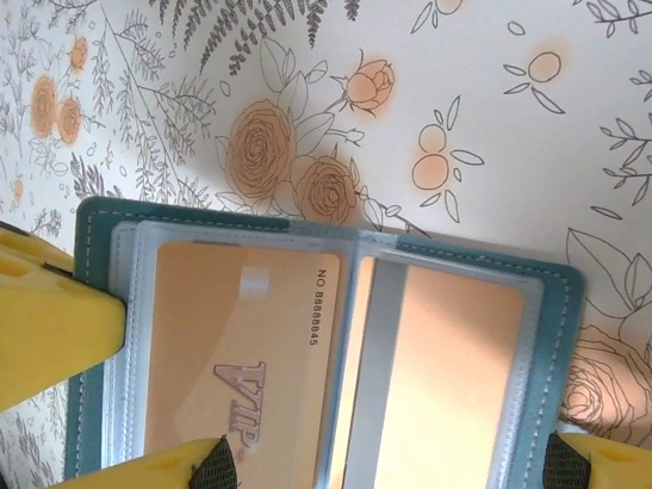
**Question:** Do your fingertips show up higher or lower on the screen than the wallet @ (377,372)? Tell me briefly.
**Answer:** In the picture, the fingertips appear lower than the wallet @ (377,372).

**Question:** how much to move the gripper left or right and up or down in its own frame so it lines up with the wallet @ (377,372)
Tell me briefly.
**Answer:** Go 0.3 cm left and 2.1 cm down.

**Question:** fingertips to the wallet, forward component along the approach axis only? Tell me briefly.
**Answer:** Roughly 5.7 cm.

